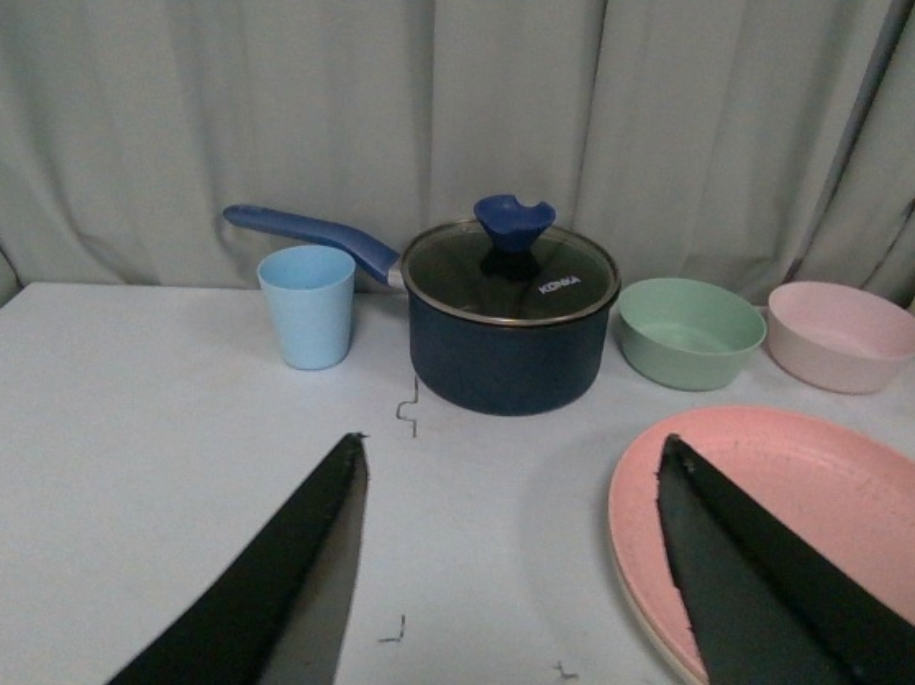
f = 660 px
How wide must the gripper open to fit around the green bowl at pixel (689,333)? 0.120 m
